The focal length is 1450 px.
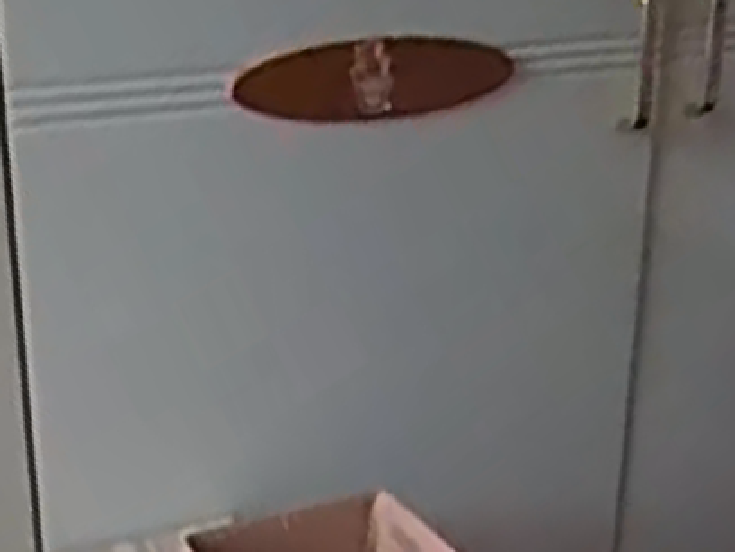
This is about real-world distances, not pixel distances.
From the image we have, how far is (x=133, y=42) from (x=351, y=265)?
0.797 feet

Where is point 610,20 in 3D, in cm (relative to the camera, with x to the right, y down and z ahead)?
(16.6, -17.4, 99.5)

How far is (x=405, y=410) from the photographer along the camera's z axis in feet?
3.477

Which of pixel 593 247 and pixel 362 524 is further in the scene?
pixel 593 247

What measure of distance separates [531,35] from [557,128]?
7.3 cm

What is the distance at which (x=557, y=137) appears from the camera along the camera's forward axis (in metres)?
1.018

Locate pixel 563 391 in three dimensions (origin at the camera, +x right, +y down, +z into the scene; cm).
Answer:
(15.1, 8.8, 110.2)

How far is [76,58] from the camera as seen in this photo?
2.716ft

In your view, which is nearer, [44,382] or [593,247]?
[44,382]

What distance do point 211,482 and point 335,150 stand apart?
0.784 feet

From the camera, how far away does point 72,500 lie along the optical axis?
90.9 cm

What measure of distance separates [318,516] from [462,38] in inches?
13.21

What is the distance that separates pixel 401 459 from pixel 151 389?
0.681ft

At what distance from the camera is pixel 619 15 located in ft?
3.287

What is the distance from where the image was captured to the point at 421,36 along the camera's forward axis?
921mm

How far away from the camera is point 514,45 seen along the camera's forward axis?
3.200 ft

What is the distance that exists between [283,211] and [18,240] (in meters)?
0.197

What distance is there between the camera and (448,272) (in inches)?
40.97

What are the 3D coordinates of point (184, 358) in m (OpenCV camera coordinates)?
(-0.120, 0.055, 0.959)

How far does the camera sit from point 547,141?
101.7 centimetres
